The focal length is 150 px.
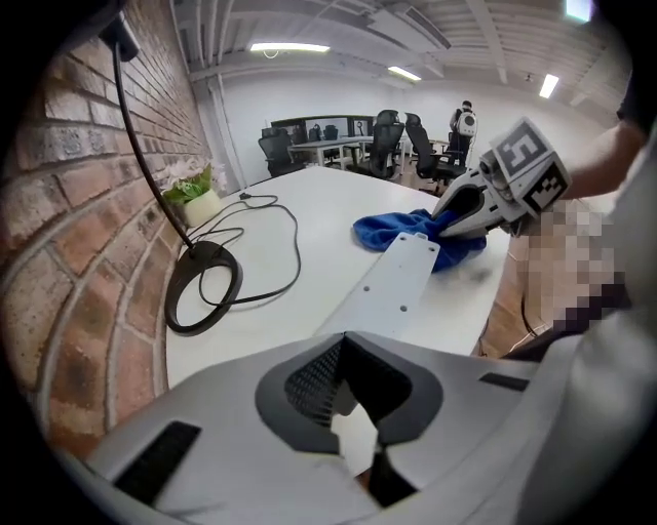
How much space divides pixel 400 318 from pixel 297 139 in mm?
4318

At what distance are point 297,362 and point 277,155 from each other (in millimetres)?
3099

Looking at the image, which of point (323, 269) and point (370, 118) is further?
point (370, 118)

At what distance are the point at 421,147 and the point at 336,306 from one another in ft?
7.215

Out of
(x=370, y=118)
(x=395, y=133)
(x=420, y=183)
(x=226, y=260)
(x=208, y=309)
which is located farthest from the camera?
(x=370, y=118)

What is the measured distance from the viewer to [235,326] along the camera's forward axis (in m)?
0.151

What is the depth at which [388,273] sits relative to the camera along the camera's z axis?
0.494ft

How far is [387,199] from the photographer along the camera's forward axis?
1.157 ft

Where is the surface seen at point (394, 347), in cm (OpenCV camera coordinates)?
(3.1, 5.3, 8.0)

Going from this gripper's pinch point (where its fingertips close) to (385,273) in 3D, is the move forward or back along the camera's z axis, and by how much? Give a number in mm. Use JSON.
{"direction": "forward", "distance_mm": 41}

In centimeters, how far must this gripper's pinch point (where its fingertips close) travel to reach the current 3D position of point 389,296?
4.9

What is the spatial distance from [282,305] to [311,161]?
333.9 cm

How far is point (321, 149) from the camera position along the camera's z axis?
6.452ft

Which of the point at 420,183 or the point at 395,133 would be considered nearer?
the point at 395,133

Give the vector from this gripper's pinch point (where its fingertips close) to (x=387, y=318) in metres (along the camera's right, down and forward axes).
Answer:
(0.033, 0.000, 0.017)

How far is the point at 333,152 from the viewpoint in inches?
128.98

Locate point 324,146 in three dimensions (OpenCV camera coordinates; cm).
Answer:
(-23.2, -161.2, 196.5)

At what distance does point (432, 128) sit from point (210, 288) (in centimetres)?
518.1

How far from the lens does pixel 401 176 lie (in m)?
2.858

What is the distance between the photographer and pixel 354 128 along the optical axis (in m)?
3.552

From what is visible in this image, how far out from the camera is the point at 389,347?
0.081m

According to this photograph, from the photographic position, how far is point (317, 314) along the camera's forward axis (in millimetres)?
159

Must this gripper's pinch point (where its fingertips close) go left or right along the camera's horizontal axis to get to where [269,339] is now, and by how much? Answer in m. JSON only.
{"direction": "left", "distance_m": 0.081}

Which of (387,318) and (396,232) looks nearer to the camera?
(387,318)

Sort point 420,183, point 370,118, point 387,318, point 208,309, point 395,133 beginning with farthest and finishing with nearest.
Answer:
point 370,118
point 420,183
point 395,133
point 208,309
point 387,318

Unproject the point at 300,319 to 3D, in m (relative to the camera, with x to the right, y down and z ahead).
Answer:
(-0.043, 0.067, 0.156)

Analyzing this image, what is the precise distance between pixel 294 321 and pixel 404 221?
8.28 inches
